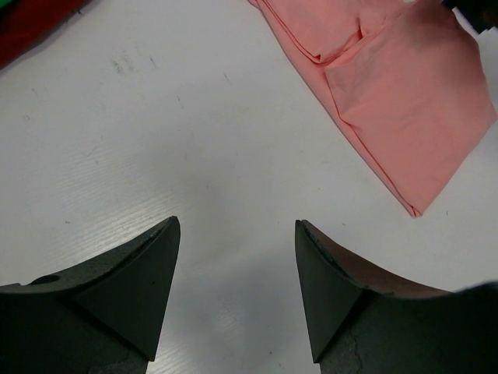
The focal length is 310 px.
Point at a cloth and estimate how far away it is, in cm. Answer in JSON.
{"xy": [393, 68], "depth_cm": 36.9}
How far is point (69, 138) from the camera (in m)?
0.31
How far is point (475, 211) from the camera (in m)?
0.40
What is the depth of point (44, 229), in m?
0.29
